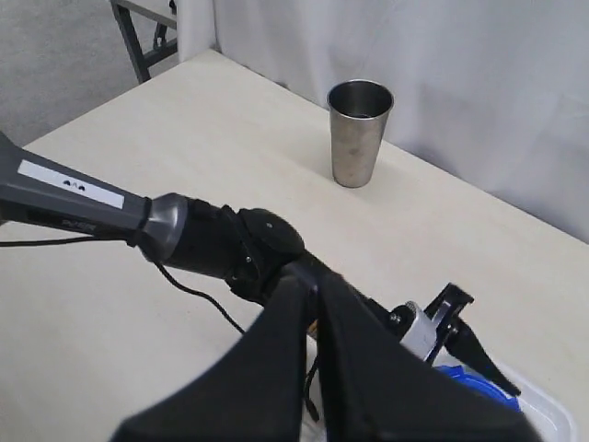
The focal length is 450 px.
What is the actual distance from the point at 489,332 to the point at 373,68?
1.377 feet

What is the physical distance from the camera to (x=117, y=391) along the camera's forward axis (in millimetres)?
503

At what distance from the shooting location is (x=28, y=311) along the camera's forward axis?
0.571m

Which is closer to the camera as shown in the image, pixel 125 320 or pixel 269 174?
pixel 125 320

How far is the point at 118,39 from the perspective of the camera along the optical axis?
2.578 metres

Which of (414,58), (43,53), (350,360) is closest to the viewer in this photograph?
(350,360)

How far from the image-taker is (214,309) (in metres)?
0.567

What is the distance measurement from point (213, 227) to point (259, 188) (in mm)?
340

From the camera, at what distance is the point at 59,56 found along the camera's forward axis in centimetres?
247.2

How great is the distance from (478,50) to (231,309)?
0.456 metres

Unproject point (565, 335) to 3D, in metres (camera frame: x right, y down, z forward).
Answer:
(0.320, 0.156, 0.539)

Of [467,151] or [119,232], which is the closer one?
[119,232]

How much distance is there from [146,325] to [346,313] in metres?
0.515

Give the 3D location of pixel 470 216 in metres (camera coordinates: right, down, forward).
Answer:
(0.257, 0.019, 0.661)

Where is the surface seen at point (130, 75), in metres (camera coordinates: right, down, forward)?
(-0.838, -0.659, 2.345)

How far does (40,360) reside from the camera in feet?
1.737

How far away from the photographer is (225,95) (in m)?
0.870

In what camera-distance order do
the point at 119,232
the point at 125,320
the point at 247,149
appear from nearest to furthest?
the point at 119,232, the point at 125,320, the point at 247,149

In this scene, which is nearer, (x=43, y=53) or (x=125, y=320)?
(x=125, y=320)

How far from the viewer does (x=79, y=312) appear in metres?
0.569

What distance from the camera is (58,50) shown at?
251.6 cm

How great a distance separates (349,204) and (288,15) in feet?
1.136

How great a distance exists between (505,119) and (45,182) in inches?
21.92
